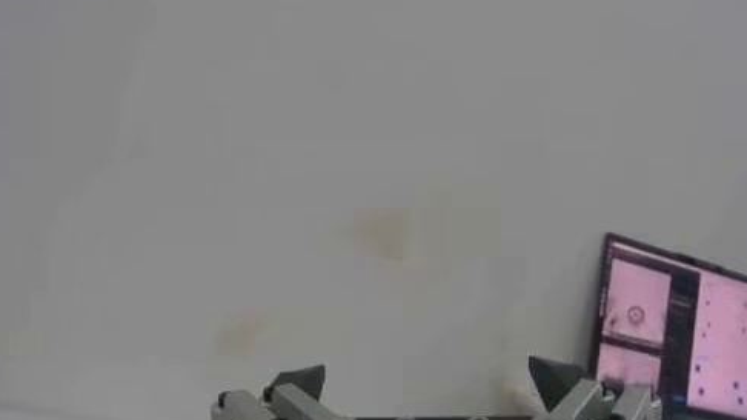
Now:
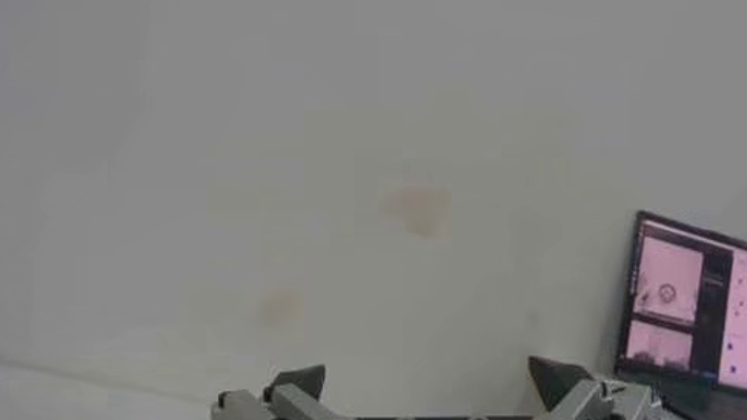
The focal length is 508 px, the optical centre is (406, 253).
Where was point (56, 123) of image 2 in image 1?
[8, 140]
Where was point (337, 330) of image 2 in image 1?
[302, 354]
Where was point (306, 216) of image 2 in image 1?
[270, 237]
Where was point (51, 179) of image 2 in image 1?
[2, 198]
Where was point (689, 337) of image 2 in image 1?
[657, 359]
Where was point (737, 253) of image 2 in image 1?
[703, 274]
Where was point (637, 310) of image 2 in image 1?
[606, 332]
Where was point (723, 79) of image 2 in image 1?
[688, 103]
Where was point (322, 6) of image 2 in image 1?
[288, 26]
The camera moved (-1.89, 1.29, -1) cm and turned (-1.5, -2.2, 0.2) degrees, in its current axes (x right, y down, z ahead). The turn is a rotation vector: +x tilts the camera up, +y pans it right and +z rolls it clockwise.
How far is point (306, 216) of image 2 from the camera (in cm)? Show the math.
In image 1: (270, 237)
Lens distortion: small
Without the rotation = (270, 237) rotated by (1.5, 2.2, -0.2) degrees = (290, 224)
Shift in x = 290 - 306 = -16 px
Pixels from centre = 290 - 406 = -116 px
Depth = (focal length * move right - pixels from centre * move ahead) / shift = (508 * (-1.89) - (-116) * (-1)) / (-16) = (-960.12 - 116) / (-16) = -1076.12 / (-16) = 67.3 cm
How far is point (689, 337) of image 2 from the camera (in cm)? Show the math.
In image 1: (657, 359)
Lens distortion: small
Without the rotation = (657, 359) rotated by (1.5, 2.2, -0.2) degrees = (681, 346)
Shift in y = 346 - 337 = 9 px, too small to triangulate
Depth by eye ~ 76.5 cm
